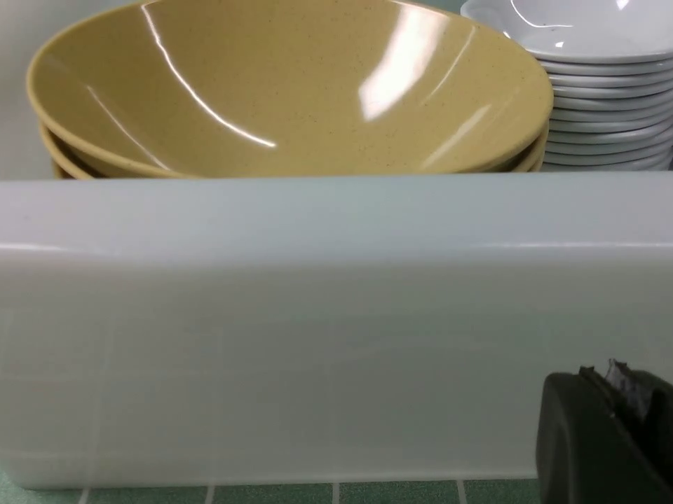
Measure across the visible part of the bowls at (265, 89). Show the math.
True size ~ 22.1 cm
Endpoints: (26, 89), (552, 89)
Size in pixels = 552 - 26 = 526 px
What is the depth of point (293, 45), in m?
0.369
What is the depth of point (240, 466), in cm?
23.2
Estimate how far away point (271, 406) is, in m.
0.197
